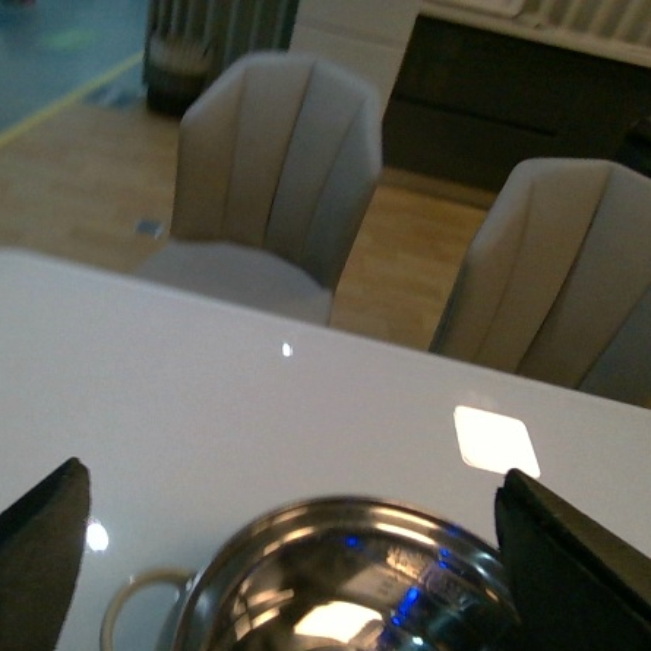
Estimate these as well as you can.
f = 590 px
> Approach-axis distance from fingertips to the pot at (256, 543), please. No need to be exact.
158 millimeters
> In the end effector's frame, where vertically is the pot at (256, 543) compared with the gripper's line of pointing? No need to be exact.
187 millimeters down
